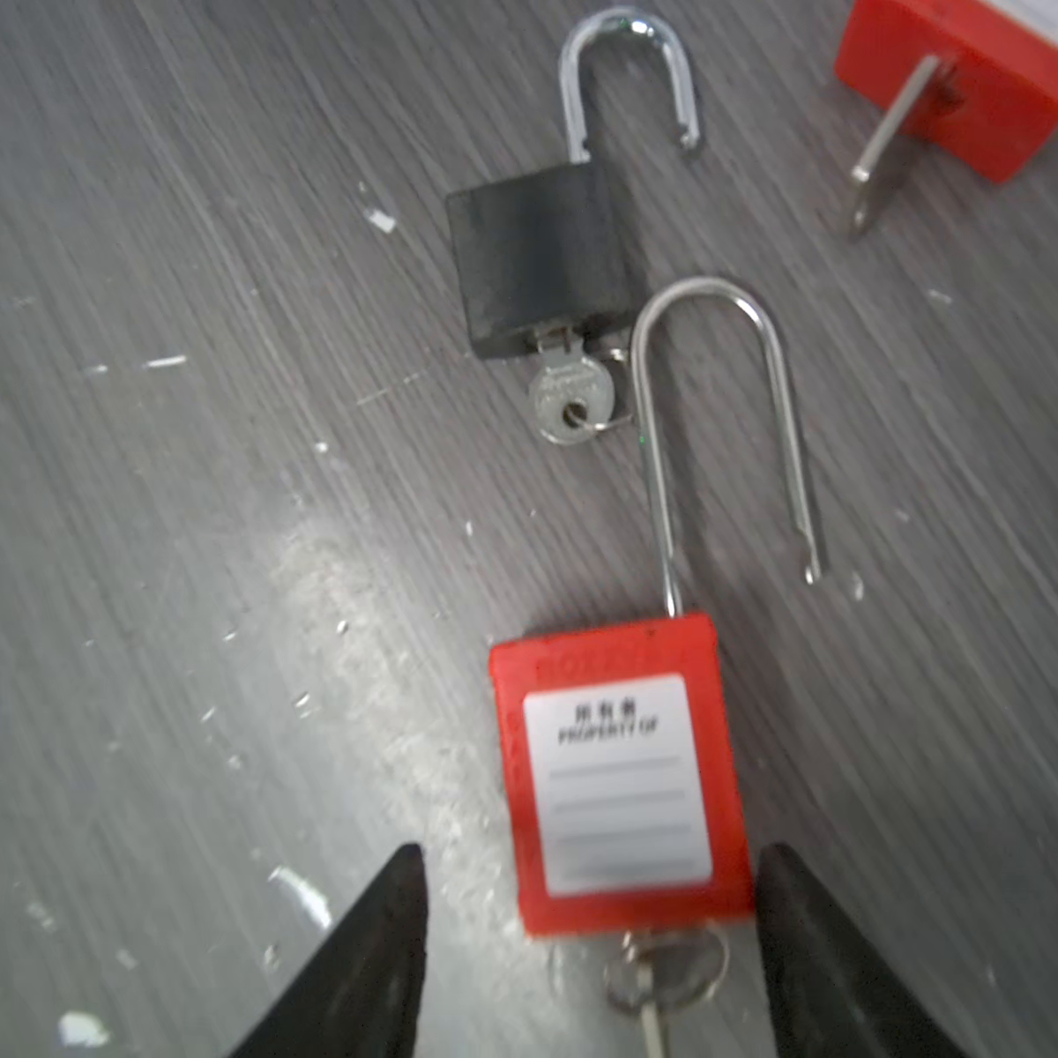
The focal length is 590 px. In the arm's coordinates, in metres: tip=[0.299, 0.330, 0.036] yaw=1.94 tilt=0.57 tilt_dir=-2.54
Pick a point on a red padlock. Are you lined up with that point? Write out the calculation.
Red padlock: at (618, 778)
Where the gripper would land: (593, 863)
Offset right in the image ~ 0.004 m
Offset up in the image ~ 0.012 m
Image right, in the arm's axes = (cos(yaw), sin(yaw)) = (cos(1.94), sin(1.94)) = (-0.361, 0.933)
Image up, in the arm's axes = (-sin(yaw), cos(yaw)) = (-0.933, -0.361)
Move = offset right * image right + offset up * image up = 0.004 * (-0.361, 0.933) + 0.012 * (-0.933, -0.361) = (-0.013, -0.001) m
New position = tip + move = (0.299, 0.330) + (-0.013, -0.001) = (0.286, 0.329) m
Length of the move = sqrt((-0.013)**2 + (-0.001)**2) = 0.013 m
Lined up (within 0.02 m)? 0.013 < 0.02, so yes
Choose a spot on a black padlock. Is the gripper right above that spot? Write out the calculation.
Black padlock: at (539, 257)
Where the gripper would land: (593, 863)
Offset right in the image ~ -0.011 m
Offset up in the image ~ 0.099 m
Image right, in the arm's axes = (cos(yaw), sin(yaw)) = (cos(1.94), sin(1.94)) = (-0.361, 0.933)
Image up, in the arm's axes = (-sin(yaw), cos(yaw)) = (-0.933, -0.361)
Move = offset right * image right + offset up * image up = -0.011 * (-0.361, 0.933) + 0.099 * (-0.933, -0.361) = (-0.088, -0.046) m
New position = tip + move = (0.299, 0.330) + (-0.088, -0.046) = (0.211, 0.284) m
Length of the move = sqrt((-0.088)**2 + (-0.046)**2) = 0.099 m
Lined up (within 0.02 m)? 0.099 >= 0.02, so no
